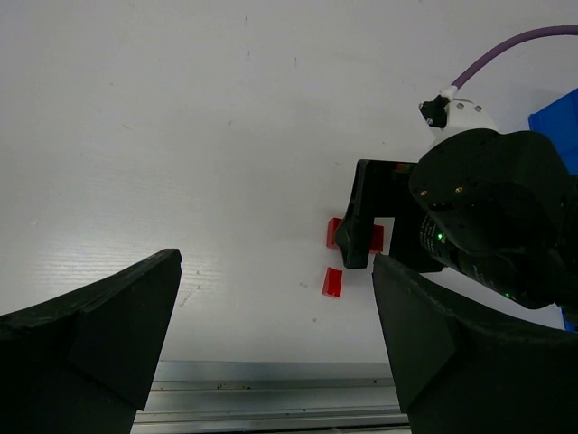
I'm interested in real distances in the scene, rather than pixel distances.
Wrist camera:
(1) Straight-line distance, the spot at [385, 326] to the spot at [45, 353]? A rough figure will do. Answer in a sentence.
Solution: distance from the spot at [385, 326] to the spot at [45, 353] is roughly 10 centimetres
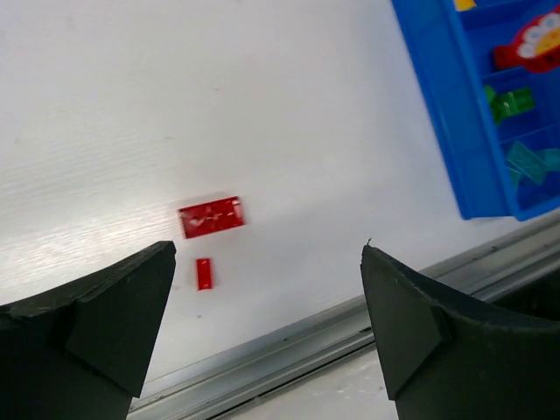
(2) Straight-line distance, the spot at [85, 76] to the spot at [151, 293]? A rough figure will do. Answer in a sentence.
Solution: distance from the spot at [85, 76] to the spot at [151, 293] is roughly 33 centimetres
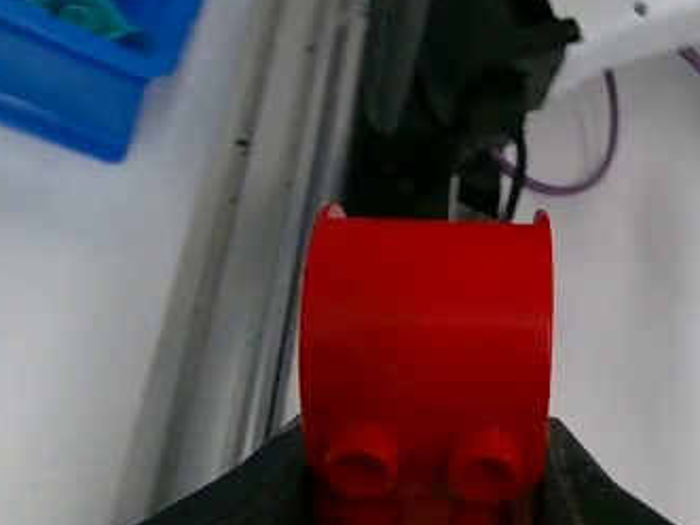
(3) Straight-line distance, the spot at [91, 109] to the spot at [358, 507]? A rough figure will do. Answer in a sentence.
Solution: distance from the spot at [91, 109] to the spot at [358, 507] is roughly 34 centimetres
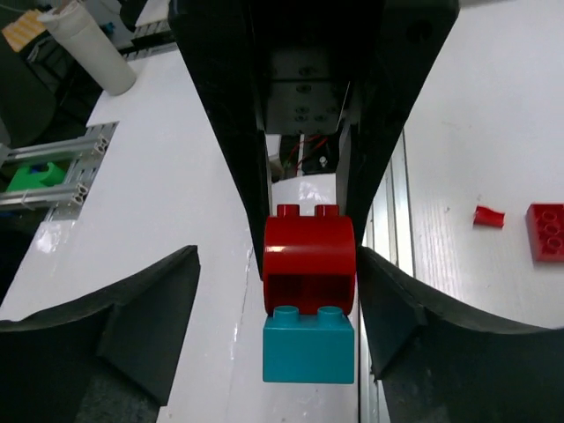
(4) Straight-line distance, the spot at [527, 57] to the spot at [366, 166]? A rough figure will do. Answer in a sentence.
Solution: distance from the spot at [527, 57] to the spot at [366, 166] is roughly 54 centimetres
